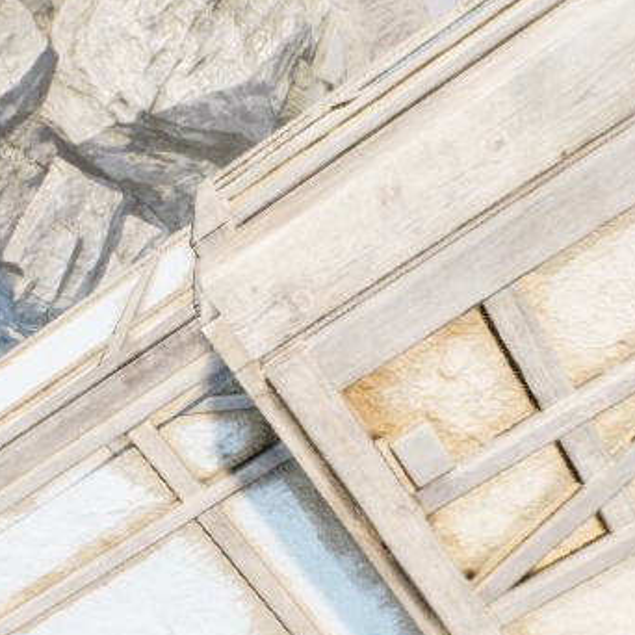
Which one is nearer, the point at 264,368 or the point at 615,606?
the point at 264,368

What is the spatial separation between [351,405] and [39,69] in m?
32.3

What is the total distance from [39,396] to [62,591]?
0.81 metres

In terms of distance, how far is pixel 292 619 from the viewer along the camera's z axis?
2.35 meters

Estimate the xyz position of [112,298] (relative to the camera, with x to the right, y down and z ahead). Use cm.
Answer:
(-145, -13, 400)

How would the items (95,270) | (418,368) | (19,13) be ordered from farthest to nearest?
(95,270)
(19,13)
(418,368)

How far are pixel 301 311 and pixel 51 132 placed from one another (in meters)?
32.4

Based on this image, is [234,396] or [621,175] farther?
[234,396]

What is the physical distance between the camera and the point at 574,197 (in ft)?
4.77

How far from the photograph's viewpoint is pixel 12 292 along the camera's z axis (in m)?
9.58

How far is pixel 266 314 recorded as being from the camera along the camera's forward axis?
1463 millimetres

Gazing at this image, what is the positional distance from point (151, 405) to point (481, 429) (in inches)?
42.1

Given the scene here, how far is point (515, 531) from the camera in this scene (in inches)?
68.0

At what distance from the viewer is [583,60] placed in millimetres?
1456

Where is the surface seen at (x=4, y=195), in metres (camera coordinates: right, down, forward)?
(-15.55, -6.01, 27.60)

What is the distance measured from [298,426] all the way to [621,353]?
842 mm

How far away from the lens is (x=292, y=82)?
34.2 meters

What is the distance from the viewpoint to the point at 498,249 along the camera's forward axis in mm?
1453

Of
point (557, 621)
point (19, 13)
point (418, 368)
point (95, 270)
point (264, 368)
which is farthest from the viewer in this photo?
point (95, 270)

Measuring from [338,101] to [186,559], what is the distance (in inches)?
107

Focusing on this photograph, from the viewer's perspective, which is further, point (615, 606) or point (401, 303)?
point (615, 606)

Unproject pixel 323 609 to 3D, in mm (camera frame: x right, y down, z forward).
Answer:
(12, 1189, 2403)

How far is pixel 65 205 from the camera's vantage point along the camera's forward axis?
97.4 feet
